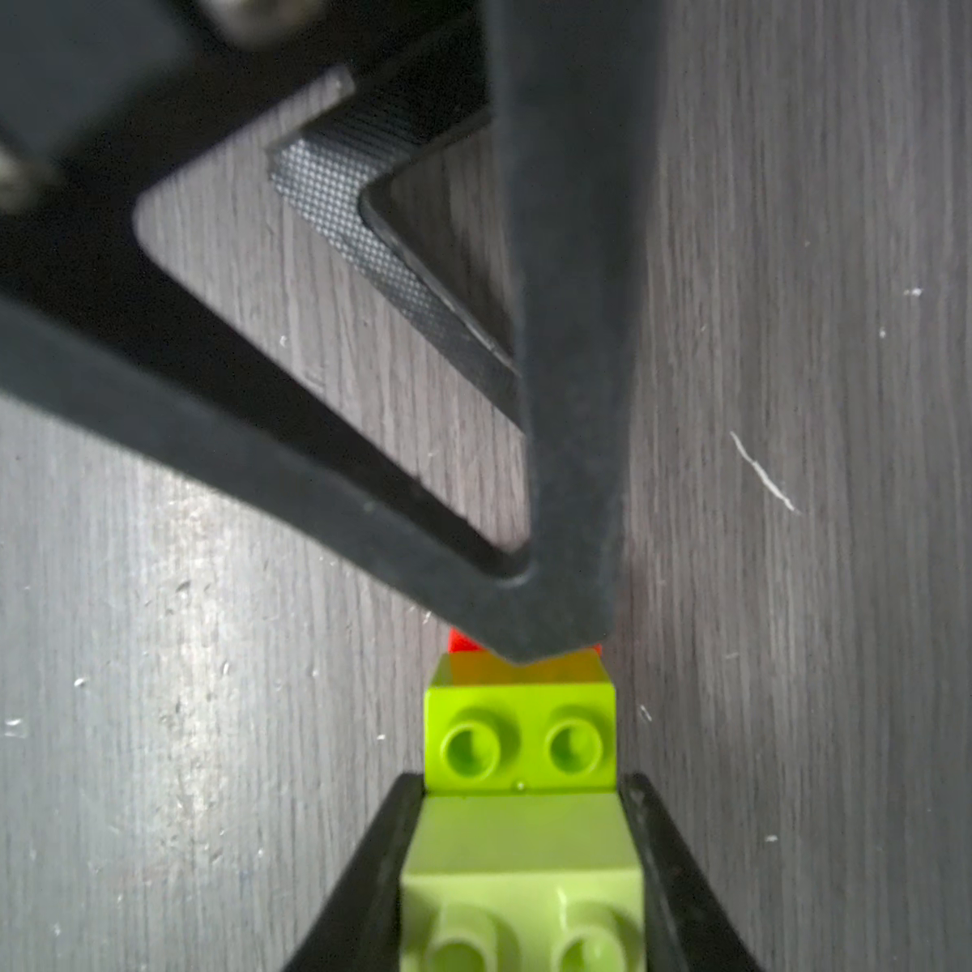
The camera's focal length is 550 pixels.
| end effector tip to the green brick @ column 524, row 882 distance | 2.4 centimetres. |
